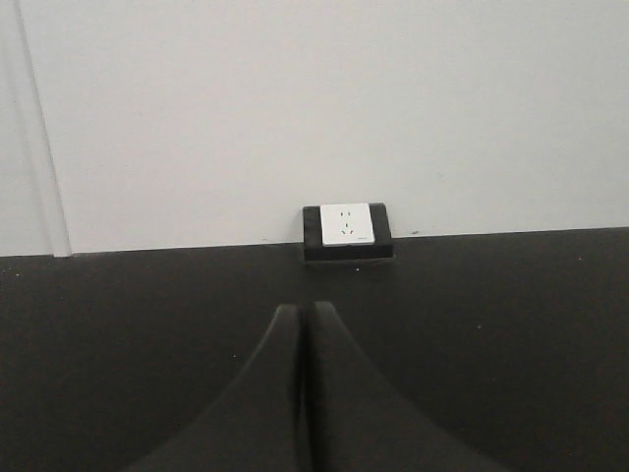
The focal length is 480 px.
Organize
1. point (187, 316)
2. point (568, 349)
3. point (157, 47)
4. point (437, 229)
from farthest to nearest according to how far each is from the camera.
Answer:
point (437, 229) → point (157, 47) → point (187, 316) → point (568, 349)

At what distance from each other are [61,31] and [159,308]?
44.7 centimetres

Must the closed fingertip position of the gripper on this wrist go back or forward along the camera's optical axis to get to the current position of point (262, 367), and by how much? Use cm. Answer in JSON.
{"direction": "back", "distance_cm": 3.6}

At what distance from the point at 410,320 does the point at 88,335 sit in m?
0.395

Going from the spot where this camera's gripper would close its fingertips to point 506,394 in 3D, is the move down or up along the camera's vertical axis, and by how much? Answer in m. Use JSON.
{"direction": "down", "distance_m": 0.142}

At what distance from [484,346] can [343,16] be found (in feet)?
1.680

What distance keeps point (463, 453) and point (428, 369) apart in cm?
47.5

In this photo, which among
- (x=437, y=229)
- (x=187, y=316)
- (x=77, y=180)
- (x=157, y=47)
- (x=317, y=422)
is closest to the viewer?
(x=317, y=422)

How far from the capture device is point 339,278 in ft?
2.337

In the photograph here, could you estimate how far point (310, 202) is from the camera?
0.839 m

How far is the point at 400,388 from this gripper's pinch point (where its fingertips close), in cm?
39.5

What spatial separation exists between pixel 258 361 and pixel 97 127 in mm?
786

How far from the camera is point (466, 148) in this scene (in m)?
0.817

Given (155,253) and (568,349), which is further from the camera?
(155,253)

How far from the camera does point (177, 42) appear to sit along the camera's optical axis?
0.743 m

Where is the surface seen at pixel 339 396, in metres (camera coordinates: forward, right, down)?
(0.076, 0.005, 0.029)

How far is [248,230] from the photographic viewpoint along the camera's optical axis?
0.852m

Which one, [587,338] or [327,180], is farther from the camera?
[327,180]

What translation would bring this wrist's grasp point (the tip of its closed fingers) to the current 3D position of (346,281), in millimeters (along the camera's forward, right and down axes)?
(584, 58, 68)

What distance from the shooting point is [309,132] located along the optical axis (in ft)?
2.617

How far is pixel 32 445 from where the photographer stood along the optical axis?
1.379ft

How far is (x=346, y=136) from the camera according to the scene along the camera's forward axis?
2.633ft

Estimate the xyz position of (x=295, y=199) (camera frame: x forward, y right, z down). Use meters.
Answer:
(0.836, -0.019, -0.027)

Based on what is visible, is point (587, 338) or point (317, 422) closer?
point (317, 422)

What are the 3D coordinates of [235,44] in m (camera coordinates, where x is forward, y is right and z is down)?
(0.747, -0.110, -0.264)

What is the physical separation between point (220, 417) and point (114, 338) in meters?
0.568

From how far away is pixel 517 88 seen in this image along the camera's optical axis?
785 millimetres
